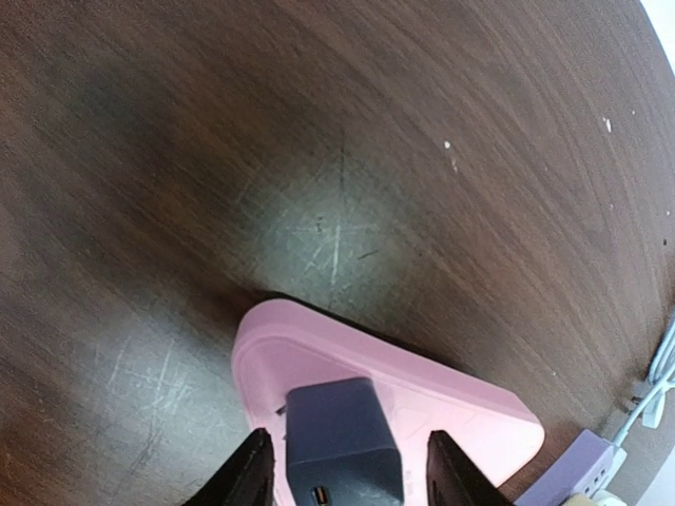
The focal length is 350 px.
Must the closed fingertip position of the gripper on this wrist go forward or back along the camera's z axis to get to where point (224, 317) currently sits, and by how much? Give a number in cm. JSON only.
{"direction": "forward", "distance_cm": 3.2}

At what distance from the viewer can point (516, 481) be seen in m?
0.214

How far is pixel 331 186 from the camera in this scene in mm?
130

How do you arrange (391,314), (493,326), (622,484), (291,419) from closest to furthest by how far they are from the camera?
(291,419) → (391,314) → (493,326) → (622,484)

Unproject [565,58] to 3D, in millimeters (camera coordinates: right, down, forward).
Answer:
(130, -122, 160)

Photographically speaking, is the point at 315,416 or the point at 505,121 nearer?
the point at 315,416

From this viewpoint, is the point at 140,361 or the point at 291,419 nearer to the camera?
the point at 291,419

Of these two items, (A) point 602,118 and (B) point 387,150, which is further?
(A) point 602,118

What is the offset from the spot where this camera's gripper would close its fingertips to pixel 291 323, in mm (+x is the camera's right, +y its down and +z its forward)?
(-18, -34, 16)

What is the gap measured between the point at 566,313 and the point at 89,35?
280mm

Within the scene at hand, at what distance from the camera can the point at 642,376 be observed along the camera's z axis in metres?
0.269

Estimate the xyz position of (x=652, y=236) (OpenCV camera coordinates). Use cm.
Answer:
(25.9, -2.3, 22.4)

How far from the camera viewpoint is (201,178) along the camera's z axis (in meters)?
0.114

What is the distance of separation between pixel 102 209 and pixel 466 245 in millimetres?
150

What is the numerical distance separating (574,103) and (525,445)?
18.7 centimetres

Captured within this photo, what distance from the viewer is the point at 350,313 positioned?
142 mm

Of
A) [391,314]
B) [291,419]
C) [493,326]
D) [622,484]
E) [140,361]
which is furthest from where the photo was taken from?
[622,484]

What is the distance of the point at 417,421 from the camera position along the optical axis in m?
0.115

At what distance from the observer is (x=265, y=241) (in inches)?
4.95

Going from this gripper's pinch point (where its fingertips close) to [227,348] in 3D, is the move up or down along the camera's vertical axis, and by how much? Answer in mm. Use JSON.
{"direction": "up", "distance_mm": 20}

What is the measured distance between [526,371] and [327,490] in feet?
0.526

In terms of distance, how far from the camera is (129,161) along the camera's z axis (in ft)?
0.342

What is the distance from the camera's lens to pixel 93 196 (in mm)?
102

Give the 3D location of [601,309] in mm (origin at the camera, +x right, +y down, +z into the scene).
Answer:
(182, 33, 208)

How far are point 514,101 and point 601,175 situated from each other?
0.297ft

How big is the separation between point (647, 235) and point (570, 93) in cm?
15.0

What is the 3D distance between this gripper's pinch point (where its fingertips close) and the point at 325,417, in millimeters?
15
